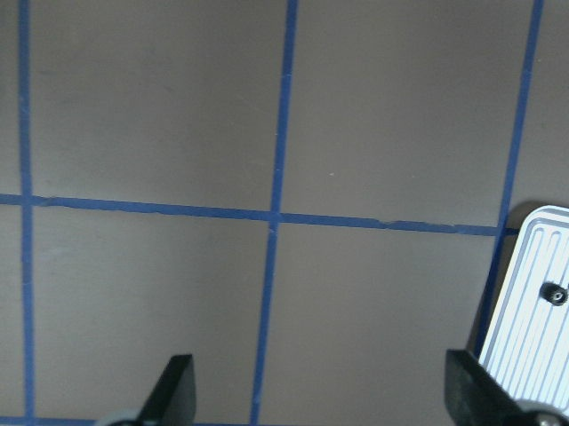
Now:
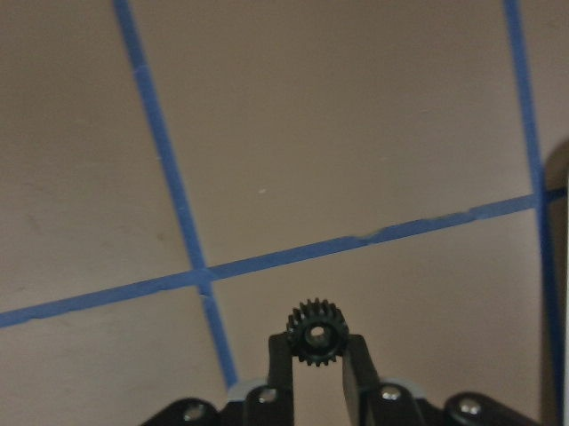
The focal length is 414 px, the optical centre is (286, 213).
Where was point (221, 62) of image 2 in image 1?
[333, 86]
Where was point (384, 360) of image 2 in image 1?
[371, 307]
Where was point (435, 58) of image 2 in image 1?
[463, 123]
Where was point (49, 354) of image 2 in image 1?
[159, 238]
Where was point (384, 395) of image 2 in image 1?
on the gripper
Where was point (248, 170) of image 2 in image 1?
[326, 158]
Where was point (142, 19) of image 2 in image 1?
[293, 45]
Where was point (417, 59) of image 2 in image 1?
[452, 121]
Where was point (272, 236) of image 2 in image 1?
[327, 205]
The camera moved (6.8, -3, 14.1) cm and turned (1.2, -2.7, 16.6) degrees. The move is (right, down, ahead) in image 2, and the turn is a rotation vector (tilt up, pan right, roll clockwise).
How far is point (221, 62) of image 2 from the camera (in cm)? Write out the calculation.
Same point in image 1: (333, 86)
Lens distortion: small
With the camera's turn undone = (333, 86) rotated by (-1.2, 2.7, -16.6) degrees = (315, 84)
Shift in x = 315 − 221 = 94 px
Pixels from centre = 315 − 286 = 29 px
Depth = (focal length × move right − pixels from centre × move ahead) ÷ shift = (414 × 6.8 − 29 × 14.1) ÷ 94 = (2815.2 − 408.9) ÷ 94 = 2406.3 ÷ 94 = 25.6 cm
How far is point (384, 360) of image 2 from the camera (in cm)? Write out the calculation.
Same point in image 1: (371, 307)
Lens distortion: small
With the camera's turn undone = (371, 307) rotated by (-1.2, 2.7, -16.6) degrees = (417, 286)
Shift in y = 286 − 360 = -74 px
Pixels from centre = 286 − 213 = 73 px
Depth = (focal length × move down − pixels from centre × move ahead) ÷ shift = (414 × (-3) − 73 × 14.1) ÷ (-74) = (-1242 − 1029.3) ÷ (-74) = -2271.3 ÷ (-74) = 30.7 cm
